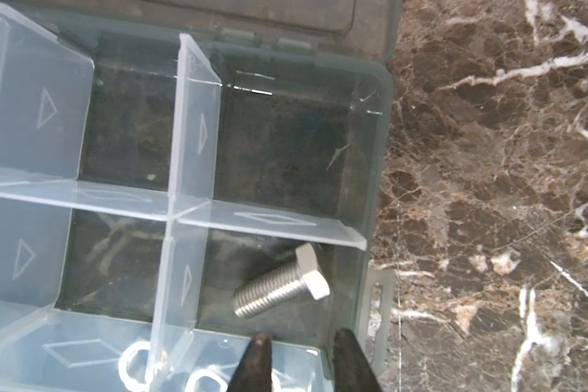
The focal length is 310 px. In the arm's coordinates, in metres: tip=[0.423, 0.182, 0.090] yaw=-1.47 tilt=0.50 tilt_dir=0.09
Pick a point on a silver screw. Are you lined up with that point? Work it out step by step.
Silver screw: pixel (281, 280)
Spot straight below the gripper: (299, 289)
Error right in the image ≈ -0.009 m
Error up in the image ≈ 0.003 m
Image right, in the arm's axes = (cos(yaw), sin(yaw)) = (cos(-1.47), sin(-1.47)) = (0.101, -0.995)
Image up, in the arm's axes = (-sin(yaw), cos(yaw)) = (0.995, 0.101)
Move = error right · image right + error up · image up = -0.009 · (0.101, -0.995) + 0.003 · (0.995, 0.101) = (0.002, 0.009) m
New position = tip + move = (0.423, 0.182) + (0.002, 0.009) = (0.425, 0.191) m
Length of the move = √(0.002² + 0.009²) = 0.009 m
Lined up (within 0.02 m)? 0.009 < 0.02, so yes
